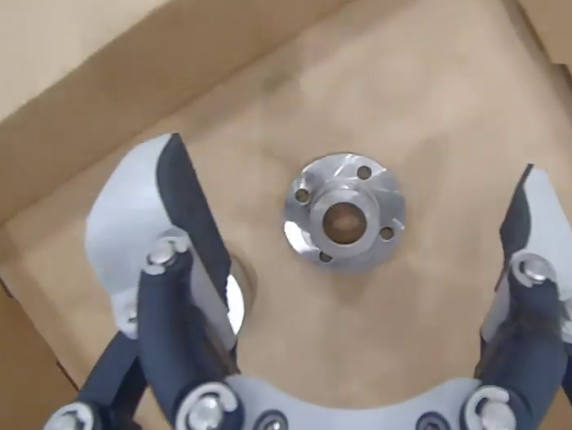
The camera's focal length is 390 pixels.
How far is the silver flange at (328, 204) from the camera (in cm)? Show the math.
Real size ~ 5.7 cm
Opposite edges: (290, 187), (400, 236)
Size in the image = sqrt((400 - 290)**2 + (236 - 187)**2) = 120 px
Depth = focal length * real size / size in the image = 390 * 5.7 / 120 = 18.5 cm
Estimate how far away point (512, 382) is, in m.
0.07
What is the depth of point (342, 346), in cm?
19.7
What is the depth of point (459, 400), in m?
0.06
